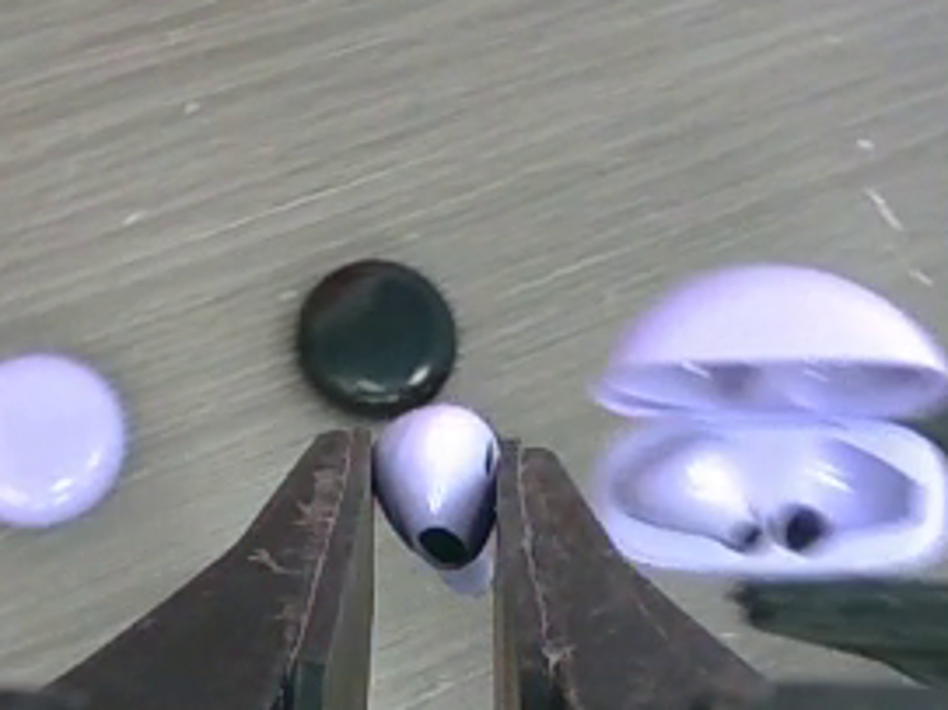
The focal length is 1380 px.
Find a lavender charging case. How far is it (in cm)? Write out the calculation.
Location: (795, 365)
Endpoints: (776, 267), (776, 578)
Size in the image = 578 - 267 = 311 px
Actual size ~ 4.1 cm
Distance from the camera = focal length * actual size / size in the image = 1380 * 4.1 / 311 = 18.2 cm
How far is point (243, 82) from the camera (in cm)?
44.4
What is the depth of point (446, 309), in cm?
41.0
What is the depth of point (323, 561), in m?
0.107
